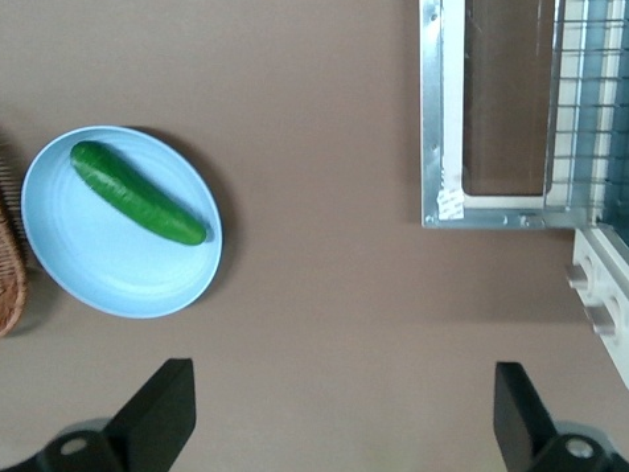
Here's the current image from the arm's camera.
Depth to the oven at pixel [613, 79], please.
17.9 in.
In the gripper's own frame, what is the left/right and up/down move toward the oven at pixel [613, 79]?
8.4 in to the right; 4.3 in up.
